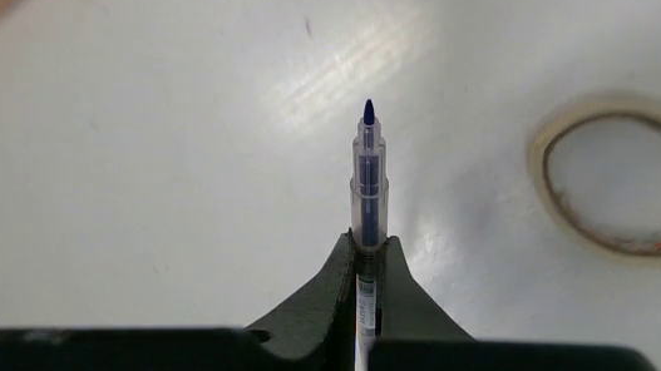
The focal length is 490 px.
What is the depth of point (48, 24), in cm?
27.7
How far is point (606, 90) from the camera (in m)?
0.241
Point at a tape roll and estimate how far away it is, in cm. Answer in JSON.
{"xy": [571, 164], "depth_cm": 25.1}
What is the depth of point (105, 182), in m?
0.294
